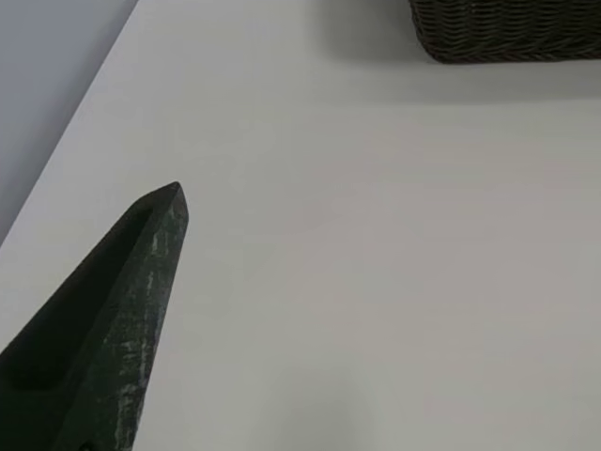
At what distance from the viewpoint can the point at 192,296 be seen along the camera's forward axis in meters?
0.325

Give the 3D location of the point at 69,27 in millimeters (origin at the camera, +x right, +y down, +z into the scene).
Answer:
(-170, -148, 469)

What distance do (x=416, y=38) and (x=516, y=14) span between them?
9.7 centimetres

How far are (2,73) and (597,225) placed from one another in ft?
1.214

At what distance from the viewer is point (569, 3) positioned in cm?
38.2

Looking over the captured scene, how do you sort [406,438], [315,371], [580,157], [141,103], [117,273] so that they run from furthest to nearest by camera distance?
[141,103] > [580,157] > [315,371] > [406,438] > [117,273]

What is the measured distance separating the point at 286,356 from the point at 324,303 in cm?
3.5

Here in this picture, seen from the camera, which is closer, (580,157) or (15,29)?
(580,157)

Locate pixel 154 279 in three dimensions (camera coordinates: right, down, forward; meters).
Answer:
(-0.024, 0.009, 0.106)

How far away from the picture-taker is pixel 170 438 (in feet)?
0.895

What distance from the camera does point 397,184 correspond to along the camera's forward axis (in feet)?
1.191

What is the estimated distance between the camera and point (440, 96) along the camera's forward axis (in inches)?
16.46

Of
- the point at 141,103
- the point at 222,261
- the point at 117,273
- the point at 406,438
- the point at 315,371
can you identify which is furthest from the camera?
the point at 141,103

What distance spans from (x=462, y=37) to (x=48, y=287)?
309 mm

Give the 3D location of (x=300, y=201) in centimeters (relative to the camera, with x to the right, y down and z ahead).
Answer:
(0.1, -1.4, 36.3)

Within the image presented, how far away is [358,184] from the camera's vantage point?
1.205 feet

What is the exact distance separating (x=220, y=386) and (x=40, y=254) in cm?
14.5

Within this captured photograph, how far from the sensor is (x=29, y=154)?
0.425 meters

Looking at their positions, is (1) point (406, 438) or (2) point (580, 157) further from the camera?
(2) point (580, 157)

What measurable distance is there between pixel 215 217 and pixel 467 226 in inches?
5.75

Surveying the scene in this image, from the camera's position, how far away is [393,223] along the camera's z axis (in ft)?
1.121

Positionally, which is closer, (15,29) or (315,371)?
(315,371)

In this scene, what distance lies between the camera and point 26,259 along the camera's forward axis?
35.8 cm
